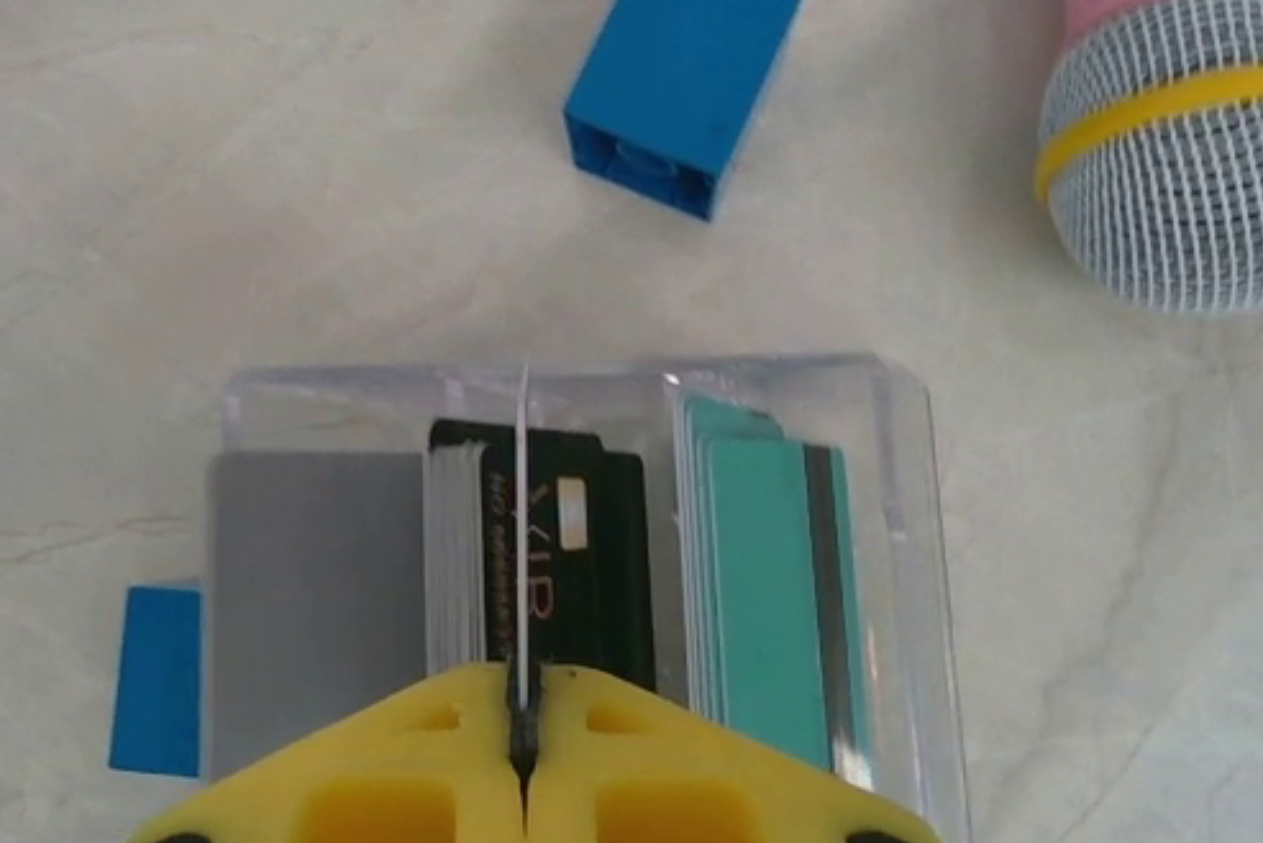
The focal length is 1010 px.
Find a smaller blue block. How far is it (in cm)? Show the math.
Pixel: (692, 37)
Opposite edges: (600, 35), (756, 100)
Size in pixels = √((756 − 600)² + (100 − 35)²) = 169 px
Physical size ≈ 3.1 cm
Distance = focal length × physical size / size in pixels = 1010 × 3.1 / 169 = 18.5 cm
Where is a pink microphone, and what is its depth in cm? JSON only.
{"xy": [1197, 111], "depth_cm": 15.4}
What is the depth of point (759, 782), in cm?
6.9
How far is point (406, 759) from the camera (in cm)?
7.2
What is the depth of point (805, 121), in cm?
21.0
